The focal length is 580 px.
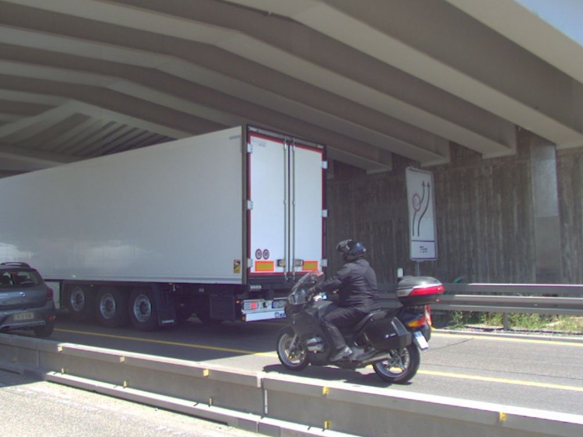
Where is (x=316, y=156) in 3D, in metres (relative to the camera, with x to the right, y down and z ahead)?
(0.46, -1.16, 11.53)

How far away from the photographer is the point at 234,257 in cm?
1072

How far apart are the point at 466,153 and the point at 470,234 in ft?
7.51

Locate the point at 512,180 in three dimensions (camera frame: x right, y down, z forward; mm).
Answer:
(6055, -967, 16892)

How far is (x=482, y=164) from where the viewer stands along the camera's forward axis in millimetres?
17387

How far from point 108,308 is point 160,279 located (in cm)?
230

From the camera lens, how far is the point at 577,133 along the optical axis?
51.0ft

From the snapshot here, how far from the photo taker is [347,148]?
40.7ft

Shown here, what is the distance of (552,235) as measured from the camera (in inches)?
638

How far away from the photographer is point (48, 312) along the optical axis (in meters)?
10.8

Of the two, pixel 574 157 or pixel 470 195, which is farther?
pixel 470 195

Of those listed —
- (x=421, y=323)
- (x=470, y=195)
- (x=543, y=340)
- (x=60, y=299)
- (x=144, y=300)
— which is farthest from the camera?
(x=470, y=195)

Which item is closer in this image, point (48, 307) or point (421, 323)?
point (421, 323)

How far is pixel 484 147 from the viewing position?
660 inches

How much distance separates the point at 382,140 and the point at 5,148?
18.8 metres

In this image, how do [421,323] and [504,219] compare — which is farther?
[504,219]

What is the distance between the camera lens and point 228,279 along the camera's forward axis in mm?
10813

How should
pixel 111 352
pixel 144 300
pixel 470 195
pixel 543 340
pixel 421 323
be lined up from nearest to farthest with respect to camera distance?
pixel 421 323 → pixel 111 352 → pixel 543 340 → pixel 144 300 → pixel 470 195

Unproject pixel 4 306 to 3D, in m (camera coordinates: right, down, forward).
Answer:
(-5.37, 1.59, 10.33)

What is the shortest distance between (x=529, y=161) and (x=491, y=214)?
5.44 ft

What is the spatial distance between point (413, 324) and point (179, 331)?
677 centimetres

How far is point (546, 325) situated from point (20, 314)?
10501 millimetres

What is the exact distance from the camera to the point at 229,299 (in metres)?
13.2
